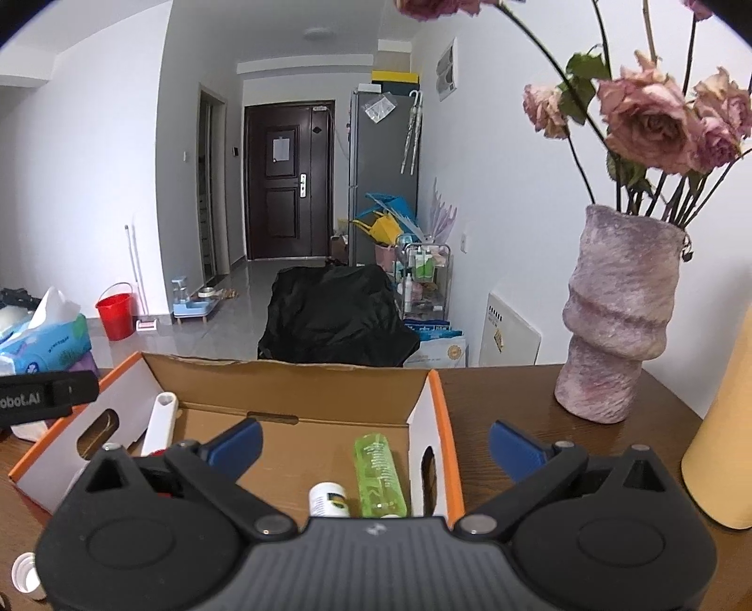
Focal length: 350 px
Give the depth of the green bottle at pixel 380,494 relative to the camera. 9.6 inches.
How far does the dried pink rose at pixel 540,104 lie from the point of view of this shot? 11.2 inches.
